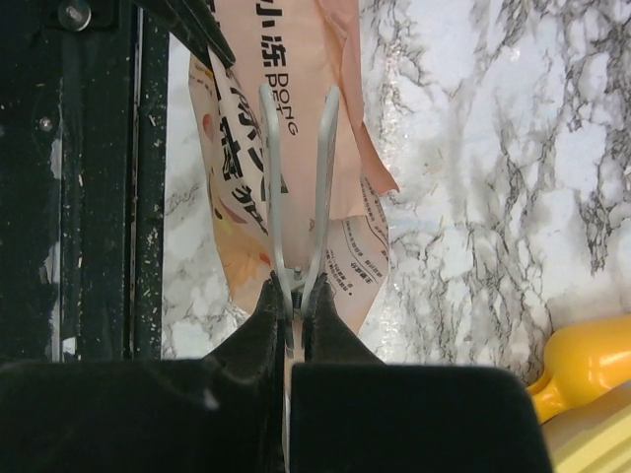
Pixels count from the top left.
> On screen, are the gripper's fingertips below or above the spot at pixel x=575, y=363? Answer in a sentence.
In the photo, the gripper's fingertips are above the spot at pixel x=575, y=363.
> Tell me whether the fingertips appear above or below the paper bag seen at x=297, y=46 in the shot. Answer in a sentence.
The fingertips appear below the paper bag seen at x=297, y=46 in the shot.
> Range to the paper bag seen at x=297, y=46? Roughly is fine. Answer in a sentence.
The camera sees the paper bag at a depth of 8 inches.
